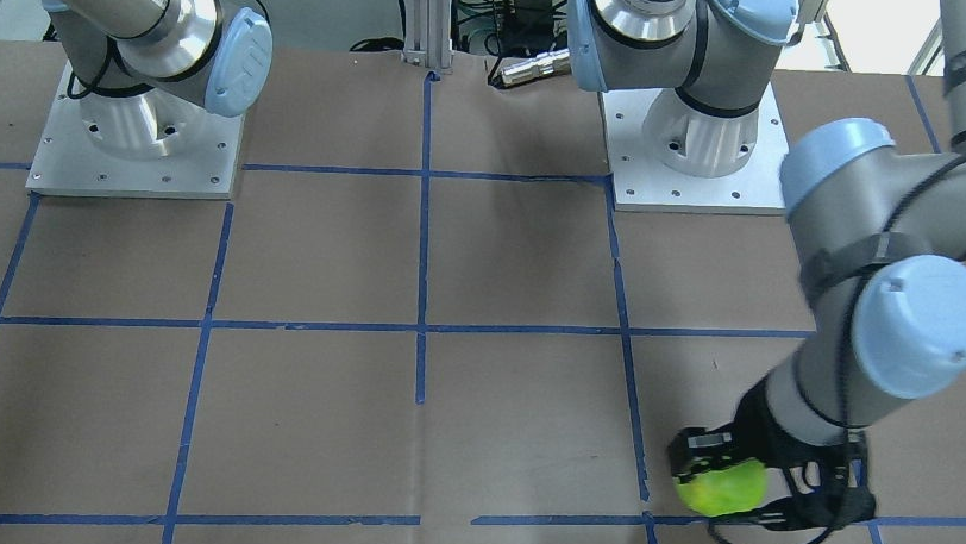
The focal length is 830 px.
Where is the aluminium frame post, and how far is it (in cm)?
(428, 42), 115.8 cm
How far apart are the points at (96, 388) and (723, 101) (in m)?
0.804
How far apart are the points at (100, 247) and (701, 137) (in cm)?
76.1
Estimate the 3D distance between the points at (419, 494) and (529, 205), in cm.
43.0
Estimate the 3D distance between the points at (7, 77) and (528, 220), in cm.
75.4
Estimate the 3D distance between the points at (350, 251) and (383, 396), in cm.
21.5
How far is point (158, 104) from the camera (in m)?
1.027
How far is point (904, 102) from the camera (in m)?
1.211
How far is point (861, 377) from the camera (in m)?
0.515
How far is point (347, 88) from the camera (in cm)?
116.3
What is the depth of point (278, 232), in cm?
103.3
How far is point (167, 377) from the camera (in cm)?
92.4
